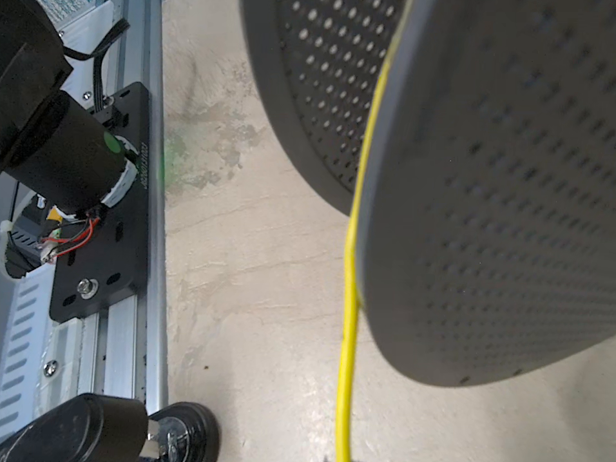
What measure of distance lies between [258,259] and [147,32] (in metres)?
0.314

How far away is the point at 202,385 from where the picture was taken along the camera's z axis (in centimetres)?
23.2

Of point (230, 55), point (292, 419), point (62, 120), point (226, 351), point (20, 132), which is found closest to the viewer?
point (292, 419)

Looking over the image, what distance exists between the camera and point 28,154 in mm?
282

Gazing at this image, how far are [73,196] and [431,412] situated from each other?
26.5 centimetres

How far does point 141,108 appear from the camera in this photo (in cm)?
37.7

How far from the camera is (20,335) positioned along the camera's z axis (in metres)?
0.314

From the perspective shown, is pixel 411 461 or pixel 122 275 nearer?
pixel 411 461

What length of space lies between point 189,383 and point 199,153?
160 mm

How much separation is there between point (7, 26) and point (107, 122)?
138mm

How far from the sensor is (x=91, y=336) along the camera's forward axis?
28.8cm

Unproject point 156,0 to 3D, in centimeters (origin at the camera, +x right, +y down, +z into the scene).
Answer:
(-15.8, -22.8, 49.0)

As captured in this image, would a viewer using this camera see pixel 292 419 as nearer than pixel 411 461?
No

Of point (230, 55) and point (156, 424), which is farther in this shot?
point (230, 55)

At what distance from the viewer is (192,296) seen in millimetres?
265

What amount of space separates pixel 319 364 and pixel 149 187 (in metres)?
0.197

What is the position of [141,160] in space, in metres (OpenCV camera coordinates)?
(-0.124, -0.049, 0.344)

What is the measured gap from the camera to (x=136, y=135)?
360mm

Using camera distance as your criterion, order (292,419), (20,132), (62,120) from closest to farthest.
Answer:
(292,419) < (20,132) < (62,120)

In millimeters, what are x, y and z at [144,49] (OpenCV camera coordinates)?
(-154, -162, 442)

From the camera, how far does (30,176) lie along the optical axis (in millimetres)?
294

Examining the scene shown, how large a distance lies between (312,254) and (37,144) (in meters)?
0.181

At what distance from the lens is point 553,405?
0.514 feet
